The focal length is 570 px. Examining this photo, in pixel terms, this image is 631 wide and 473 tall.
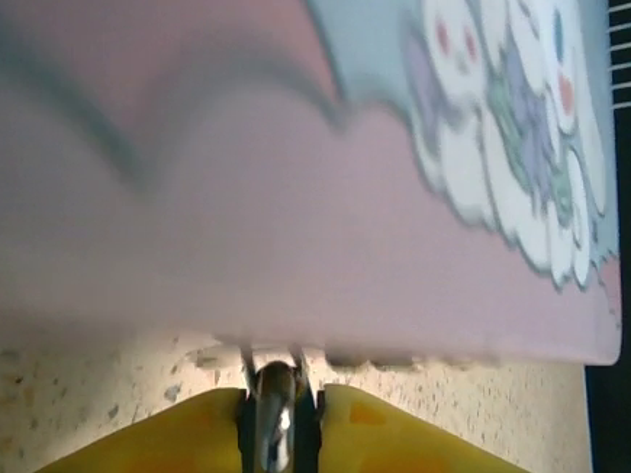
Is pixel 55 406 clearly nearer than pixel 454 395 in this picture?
Yes

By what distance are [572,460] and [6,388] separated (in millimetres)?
470

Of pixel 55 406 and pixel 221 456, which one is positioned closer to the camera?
pixel 221 456

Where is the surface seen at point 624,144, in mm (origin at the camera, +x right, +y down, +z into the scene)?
(294, -89, 556)

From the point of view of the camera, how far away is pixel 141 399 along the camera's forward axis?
10.8 cm

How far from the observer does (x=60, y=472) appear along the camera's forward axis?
64 millimetres

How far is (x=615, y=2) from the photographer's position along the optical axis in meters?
0.551

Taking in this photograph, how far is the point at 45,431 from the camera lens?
0.091 m

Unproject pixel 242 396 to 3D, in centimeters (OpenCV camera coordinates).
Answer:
(-1.1, 2.4, 8.6)

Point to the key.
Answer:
(274, 425)

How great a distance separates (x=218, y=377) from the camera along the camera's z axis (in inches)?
4.99

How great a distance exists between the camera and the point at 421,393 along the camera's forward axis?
8.75 inches

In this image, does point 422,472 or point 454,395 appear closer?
point 422,472

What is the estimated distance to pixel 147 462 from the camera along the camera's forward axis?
69 millimetres

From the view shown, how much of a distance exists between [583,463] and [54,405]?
513mm

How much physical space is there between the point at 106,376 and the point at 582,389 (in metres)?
0.504

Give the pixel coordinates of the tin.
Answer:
(244,157)

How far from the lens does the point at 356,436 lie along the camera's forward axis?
0.076 meters
